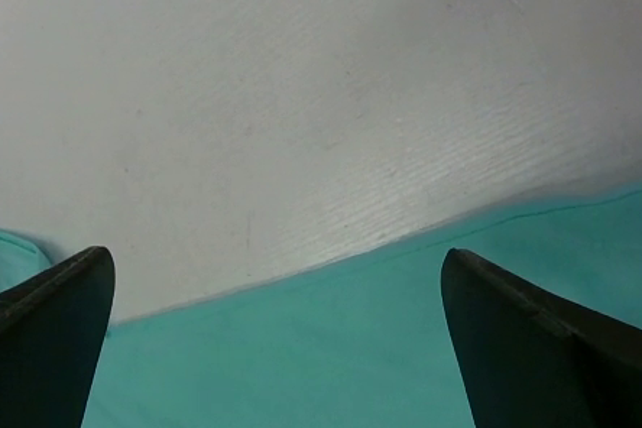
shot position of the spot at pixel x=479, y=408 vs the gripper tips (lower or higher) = lower
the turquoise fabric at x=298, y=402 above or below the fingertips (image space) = below
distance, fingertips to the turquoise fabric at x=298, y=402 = 0.192 m
